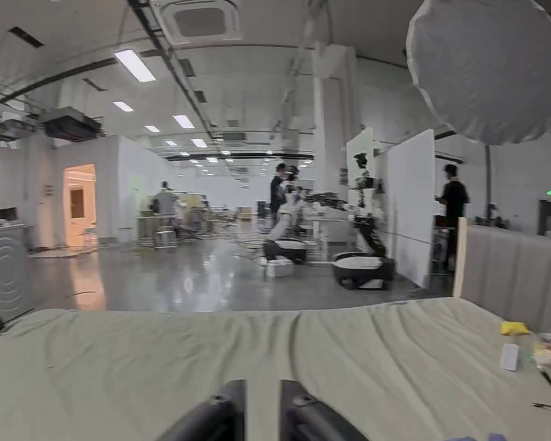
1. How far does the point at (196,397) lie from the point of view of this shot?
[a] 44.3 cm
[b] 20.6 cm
[a]
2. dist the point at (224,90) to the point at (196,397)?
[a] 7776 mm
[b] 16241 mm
[a]
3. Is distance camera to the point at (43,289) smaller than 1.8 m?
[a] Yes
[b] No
[b]
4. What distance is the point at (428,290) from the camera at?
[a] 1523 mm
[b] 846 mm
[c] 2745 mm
[c]
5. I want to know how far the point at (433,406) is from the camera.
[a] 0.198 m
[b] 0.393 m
[b]
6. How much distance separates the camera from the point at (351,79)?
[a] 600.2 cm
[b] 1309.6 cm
[a]
